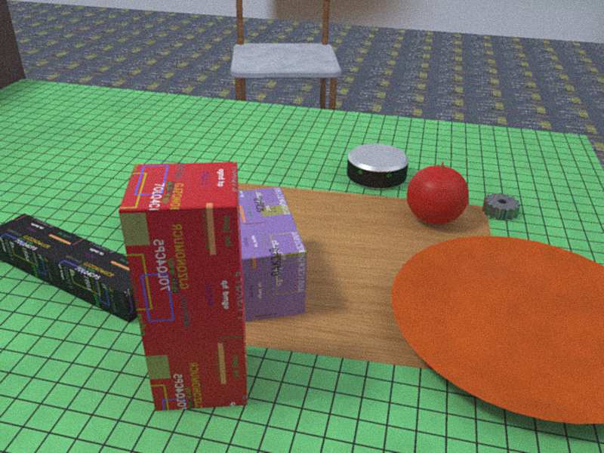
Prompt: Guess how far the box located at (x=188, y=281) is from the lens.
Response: About 39.2 cm

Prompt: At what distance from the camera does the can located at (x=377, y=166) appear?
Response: About 76.2 cm

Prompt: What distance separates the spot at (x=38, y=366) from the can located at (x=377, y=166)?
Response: About 47.1 cm

